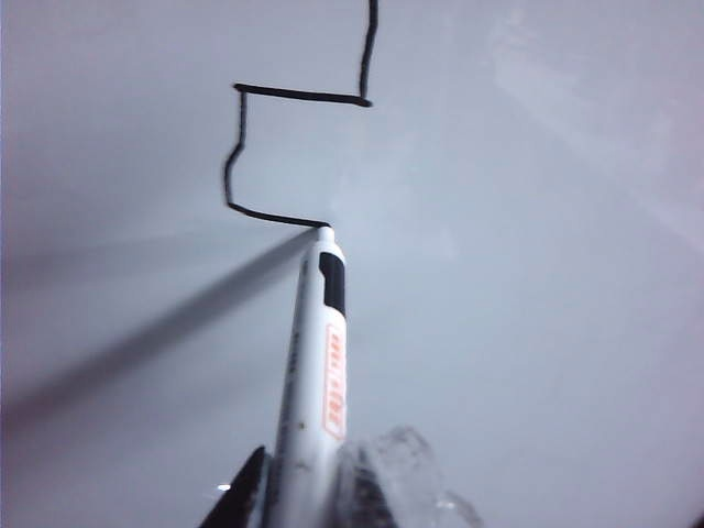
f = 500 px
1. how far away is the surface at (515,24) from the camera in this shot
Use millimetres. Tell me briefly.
From where the picture was taken, the surface at (515,24) is about 155 millimetres away.
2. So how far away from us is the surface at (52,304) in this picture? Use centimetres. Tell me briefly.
The surface at (52,304) sits 20.1 centimetres from the camera.
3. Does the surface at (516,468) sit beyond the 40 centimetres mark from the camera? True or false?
False.
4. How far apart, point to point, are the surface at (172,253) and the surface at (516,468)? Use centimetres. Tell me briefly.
The surface at (172,253) and the surface at (516,468) sit about 21.4 centimetres from each other.
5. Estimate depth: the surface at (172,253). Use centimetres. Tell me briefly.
The surface at (172,253) appears at a camera distance of 19.4 centimetres.
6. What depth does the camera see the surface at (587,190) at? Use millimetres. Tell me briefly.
The depth of the surface at (587,190) is 185 millimetres.
